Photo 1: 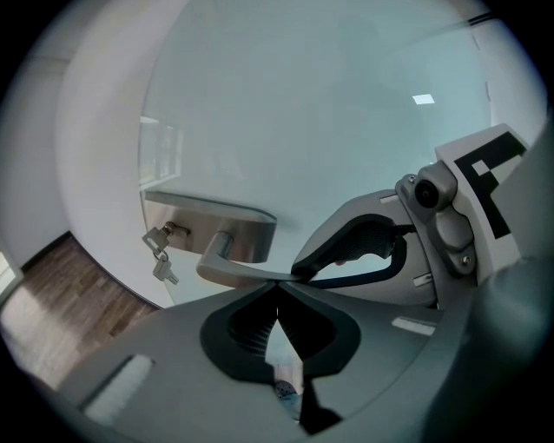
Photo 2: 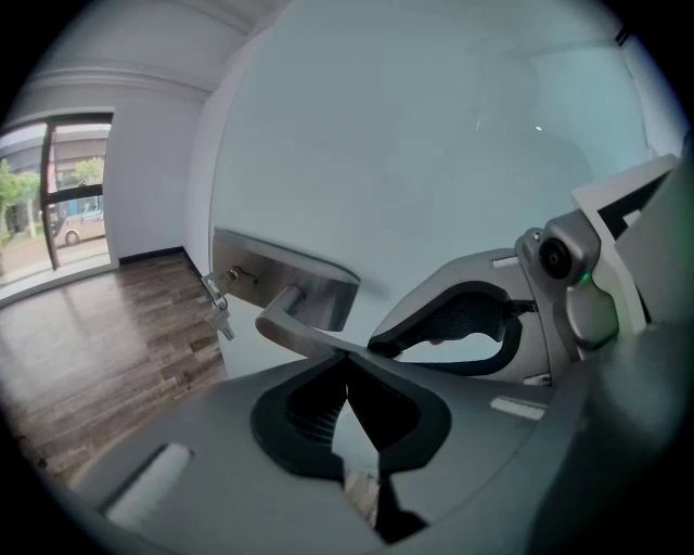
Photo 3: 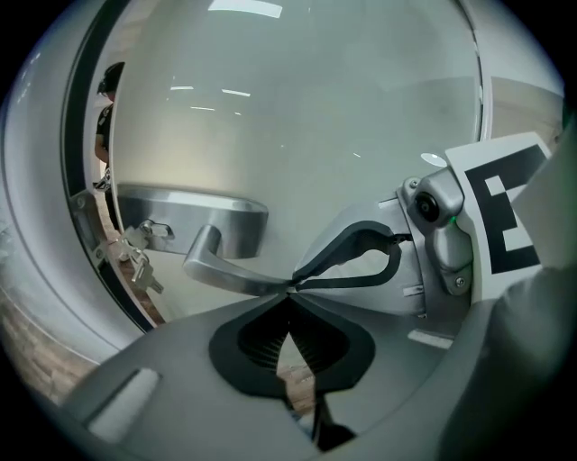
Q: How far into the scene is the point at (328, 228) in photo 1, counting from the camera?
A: Roughly 9.2 centimeters.
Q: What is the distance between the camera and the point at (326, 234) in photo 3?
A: Roughly 10.0 centimeters.
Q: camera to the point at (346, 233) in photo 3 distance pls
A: Roughly 9.4 centimeters.
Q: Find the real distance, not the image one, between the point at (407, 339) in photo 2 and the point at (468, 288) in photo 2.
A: Roughly 4.3 centimeters.
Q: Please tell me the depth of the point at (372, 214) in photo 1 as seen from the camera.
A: Roughly 7.6 centimeters.
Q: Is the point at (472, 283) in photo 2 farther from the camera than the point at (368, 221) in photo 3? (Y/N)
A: N.
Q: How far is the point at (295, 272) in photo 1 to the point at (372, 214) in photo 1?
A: Roughly 6.8 centimeters.
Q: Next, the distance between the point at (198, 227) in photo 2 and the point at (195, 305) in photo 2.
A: Roughly 73.3 centimeters.
